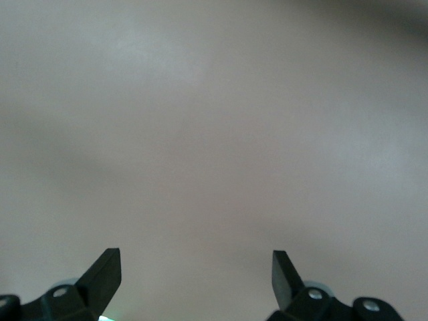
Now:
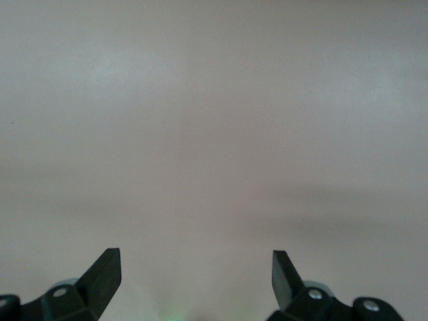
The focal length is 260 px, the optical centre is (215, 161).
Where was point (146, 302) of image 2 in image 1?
hidden
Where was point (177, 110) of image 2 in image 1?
[182, 109]
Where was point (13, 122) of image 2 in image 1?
[17, 64]
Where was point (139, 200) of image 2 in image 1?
[114, 184]
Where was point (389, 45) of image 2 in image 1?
[407, 117]
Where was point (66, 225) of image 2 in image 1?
[33, 184]
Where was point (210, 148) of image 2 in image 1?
[202, 157]
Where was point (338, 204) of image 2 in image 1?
[309, 254]
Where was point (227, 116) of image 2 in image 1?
[228, 131]
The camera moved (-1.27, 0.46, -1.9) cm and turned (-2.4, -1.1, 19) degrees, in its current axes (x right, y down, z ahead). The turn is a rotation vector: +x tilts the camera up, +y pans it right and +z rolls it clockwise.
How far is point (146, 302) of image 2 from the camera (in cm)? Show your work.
Match in image 1: hidden, so can't triangulate
Estimated depth ≈ 64.3 cm
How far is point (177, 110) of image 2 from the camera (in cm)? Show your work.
Match in image 1: (182, 109)
Lens distortion: small
Corrected for the turn = (182, 109) rotated by (2.4, 1.1, -19) degrees = (170, 111)
Parallax in x = 170 - 177 = -7 px, too small to triangulate
Estimated depth ≈ 56.2 cm
